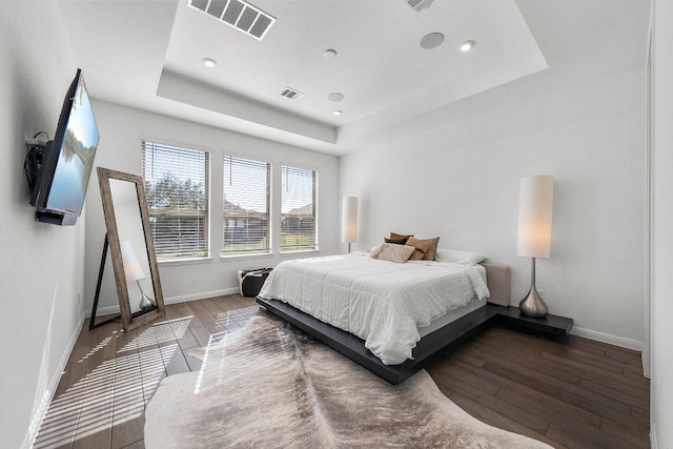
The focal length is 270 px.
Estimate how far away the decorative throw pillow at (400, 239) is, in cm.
428.1
